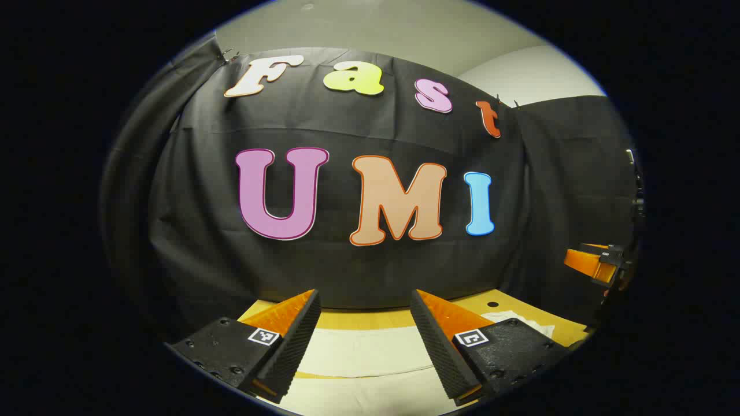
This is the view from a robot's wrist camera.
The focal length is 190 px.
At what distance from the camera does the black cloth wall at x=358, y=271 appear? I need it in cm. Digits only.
63.0
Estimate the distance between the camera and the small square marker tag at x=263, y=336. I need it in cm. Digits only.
5.6
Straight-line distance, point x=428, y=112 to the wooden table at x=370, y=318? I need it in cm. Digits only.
96.2
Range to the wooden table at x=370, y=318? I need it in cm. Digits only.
59.3
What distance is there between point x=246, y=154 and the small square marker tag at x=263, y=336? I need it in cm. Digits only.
66.3
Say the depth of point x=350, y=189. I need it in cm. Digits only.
59.3
